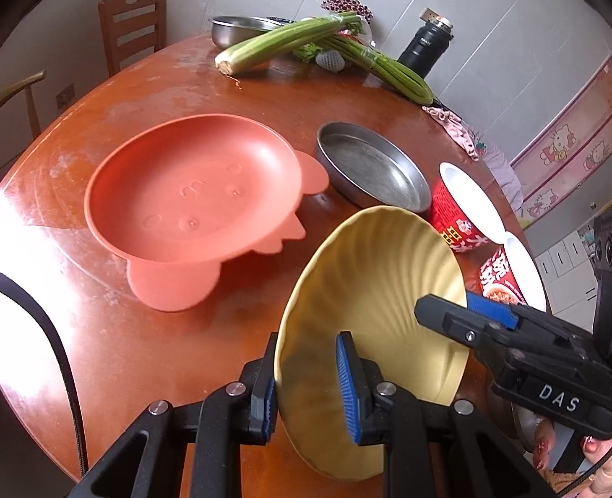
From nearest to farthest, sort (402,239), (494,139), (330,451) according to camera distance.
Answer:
(330,451)
(402,239)
(494,139)

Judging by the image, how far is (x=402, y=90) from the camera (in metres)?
0.541

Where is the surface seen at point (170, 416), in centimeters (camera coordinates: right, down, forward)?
(-4.3, 5.1, 6.0)

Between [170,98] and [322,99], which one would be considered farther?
[322,99]

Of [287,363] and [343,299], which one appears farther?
[343,299]

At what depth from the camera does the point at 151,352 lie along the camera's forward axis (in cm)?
11.0

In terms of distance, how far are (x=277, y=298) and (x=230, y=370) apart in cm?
5.2

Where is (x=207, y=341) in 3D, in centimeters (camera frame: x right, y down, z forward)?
(-5.3, 4.8, 12.5)

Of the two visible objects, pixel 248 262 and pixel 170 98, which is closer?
pixel 248 262

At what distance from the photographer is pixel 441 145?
45.4 centimetres

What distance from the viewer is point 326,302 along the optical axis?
0.400ft

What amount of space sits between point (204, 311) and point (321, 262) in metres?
0.072

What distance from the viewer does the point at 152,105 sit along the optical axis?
0.218 m

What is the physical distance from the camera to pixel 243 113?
254 mm

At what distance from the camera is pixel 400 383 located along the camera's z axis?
13.2 centimetres

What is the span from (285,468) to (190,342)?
8.6cm

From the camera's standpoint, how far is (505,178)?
101.1 centimetres

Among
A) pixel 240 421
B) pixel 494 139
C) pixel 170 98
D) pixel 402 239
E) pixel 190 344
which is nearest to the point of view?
pixel 240 421

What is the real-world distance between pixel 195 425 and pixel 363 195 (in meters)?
0.193

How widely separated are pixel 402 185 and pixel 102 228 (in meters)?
0.287

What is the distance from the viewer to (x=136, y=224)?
0.139 metres

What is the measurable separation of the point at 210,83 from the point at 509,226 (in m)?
0.584

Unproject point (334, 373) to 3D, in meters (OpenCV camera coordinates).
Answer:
(0.014, 0.062, 0.118)
